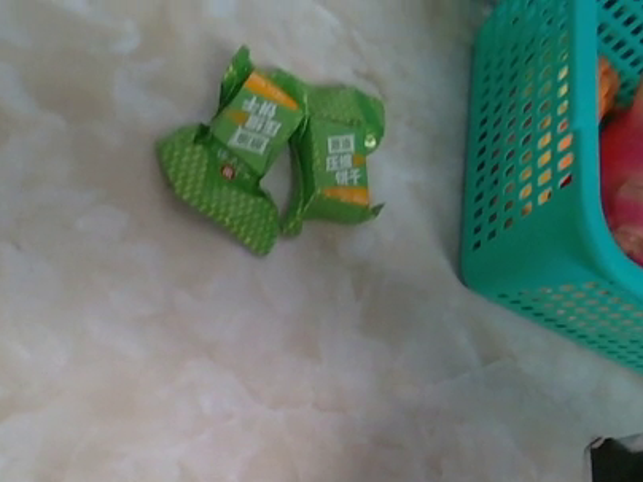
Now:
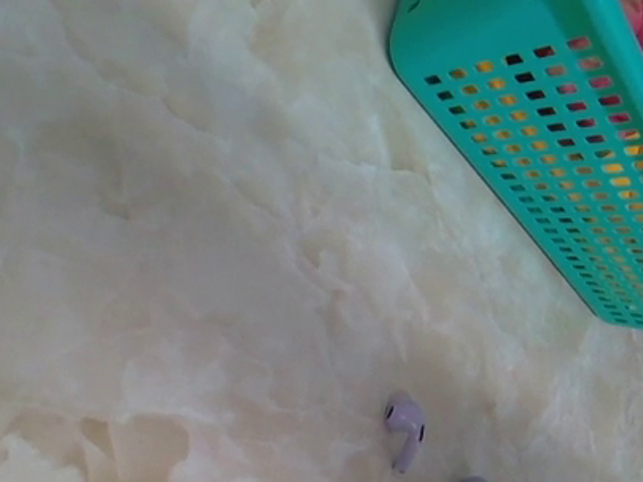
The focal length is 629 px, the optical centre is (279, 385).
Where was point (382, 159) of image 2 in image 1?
[474, 363]
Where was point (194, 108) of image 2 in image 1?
[334, 398]
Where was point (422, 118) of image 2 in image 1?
[500, 313]
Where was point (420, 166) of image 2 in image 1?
[506, 352]
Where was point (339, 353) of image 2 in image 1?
out of view
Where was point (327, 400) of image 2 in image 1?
out of view
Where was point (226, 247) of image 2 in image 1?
out of view
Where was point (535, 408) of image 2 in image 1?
out of view
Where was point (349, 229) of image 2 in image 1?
[459, 433]
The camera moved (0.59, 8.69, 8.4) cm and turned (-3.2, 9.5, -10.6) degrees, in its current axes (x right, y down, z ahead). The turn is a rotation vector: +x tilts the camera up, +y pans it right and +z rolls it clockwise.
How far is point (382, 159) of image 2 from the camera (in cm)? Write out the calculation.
Match in image 1: (474, 363)
Lens distortion: small
With the camera's turn undone = (474, 363) rotated by (3.2, -9.5, 10.6) degrees = (369, 355)
Shift in y = 355 - 159 = 196 px
Pixels from centre = 355 - 385 = -30 px
Depth = (focal length · move down - pixels from centre · move ahead) / shift = (629 · 8.69 - (-30) · 8.4) / 196 = (5466.01 - (-252)) / 196 = 5718.01 / 196 = 29.2 cm
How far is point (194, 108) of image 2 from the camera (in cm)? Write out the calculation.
Match in image 1: (334, 398)
Lens distortion: small
With the camera's turn undone = (334, 398) rotated by (3.2, -9.5, 10.6) degrees = (230, 363)
Shift in y = 363 - 108 = 255 px
Pixels from centre = 363 - 385 = -22 px
Depth = (focal length · move down - pixels from centre · move ahead) / shift = (629 · 8.69 - (-22) · 8.4) / 255 = (5466.01 - (-184.8)) / 255 = 5650.81 / 255 = 22.2 cm
